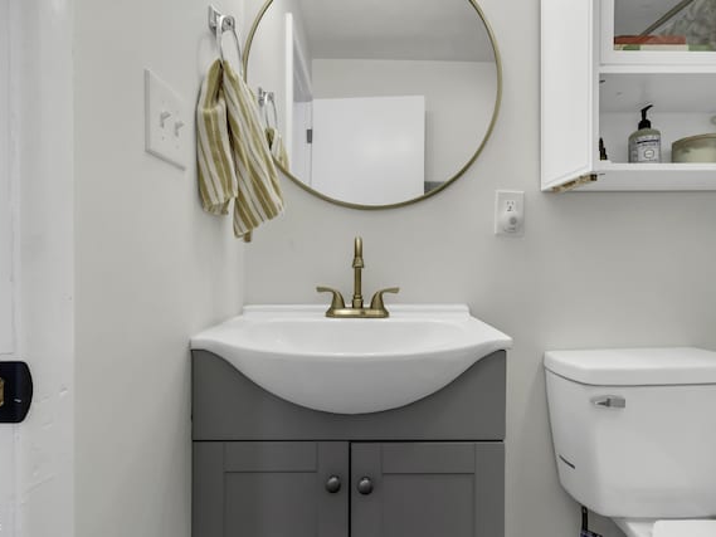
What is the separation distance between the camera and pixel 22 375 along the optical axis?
51 cm

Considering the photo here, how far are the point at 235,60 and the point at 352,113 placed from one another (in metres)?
0.33

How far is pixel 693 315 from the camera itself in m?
1.38

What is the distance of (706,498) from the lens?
3.89ft

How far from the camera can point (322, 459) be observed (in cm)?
91

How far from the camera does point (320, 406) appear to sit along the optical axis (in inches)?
34.8

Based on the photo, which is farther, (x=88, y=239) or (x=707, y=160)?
(x=707, y=160)

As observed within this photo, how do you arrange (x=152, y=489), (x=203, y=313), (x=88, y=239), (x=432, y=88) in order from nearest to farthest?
(x=88, y=239) < (x=152, y=489) < (x=203, y=313) < (x=432, y=88)

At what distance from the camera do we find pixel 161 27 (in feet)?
2.66

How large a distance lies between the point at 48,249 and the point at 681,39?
1.34m

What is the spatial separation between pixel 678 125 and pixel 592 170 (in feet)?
1.62

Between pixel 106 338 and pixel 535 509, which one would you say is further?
pixel 535 509

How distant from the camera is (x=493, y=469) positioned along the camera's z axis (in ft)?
2.99

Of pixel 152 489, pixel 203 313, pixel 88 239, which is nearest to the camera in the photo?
pixel 88 239

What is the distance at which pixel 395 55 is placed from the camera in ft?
4.48

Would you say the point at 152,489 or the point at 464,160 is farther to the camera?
the point at 464,160

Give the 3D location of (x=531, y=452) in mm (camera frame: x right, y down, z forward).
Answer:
(489, 517, 1390)

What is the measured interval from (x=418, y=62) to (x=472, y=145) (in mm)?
273

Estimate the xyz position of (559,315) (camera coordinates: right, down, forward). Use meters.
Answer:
(0.57, 0.13, 1.39)

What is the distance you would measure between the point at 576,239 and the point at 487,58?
0.56 m

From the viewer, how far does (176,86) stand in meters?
0.88

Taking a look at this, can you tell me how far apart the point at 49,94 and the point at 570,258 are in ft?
4.17

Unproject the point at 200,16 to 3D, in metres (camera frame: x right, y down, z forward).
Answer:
(-0.32, -0.51, 1.00)
